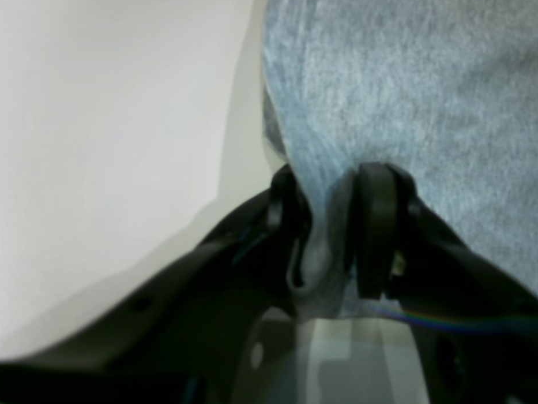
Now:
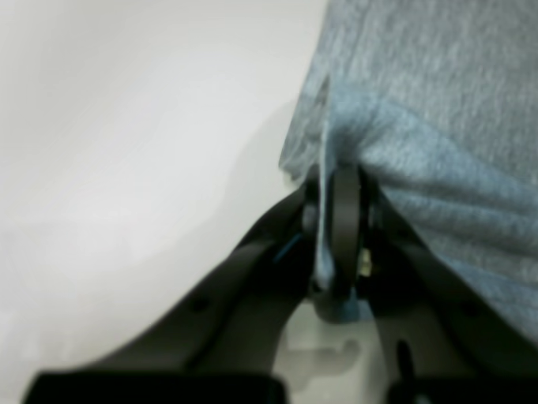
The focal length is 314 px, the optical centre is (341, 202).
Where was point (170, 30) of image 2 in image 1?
out of view
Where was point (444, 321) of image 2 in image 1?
on the gripper
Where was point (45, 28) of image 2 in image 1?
out of view
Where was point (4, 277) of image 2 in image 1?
out of view
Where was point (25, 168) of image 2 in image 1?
out of view
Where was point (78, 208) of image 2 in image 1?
out of view
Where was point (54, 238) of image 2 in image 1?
out of view
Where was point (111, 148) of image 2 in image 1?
out of view
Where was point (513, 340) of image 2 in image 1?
on the gripper
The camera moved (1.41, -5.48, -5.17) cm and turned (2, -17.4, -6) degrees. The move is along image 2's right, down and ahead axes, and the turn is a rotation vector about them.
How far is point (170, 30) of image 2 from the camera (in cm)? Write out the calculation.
Match in image 1: out of view, so can't triangulate
Depth by eye ≈ 14.6 cm
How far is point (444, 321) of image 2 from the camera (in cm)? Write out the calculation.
Match in image 1: it moves with the camera, so can't triangulate
Depth by eye ≈ 6.0 cm
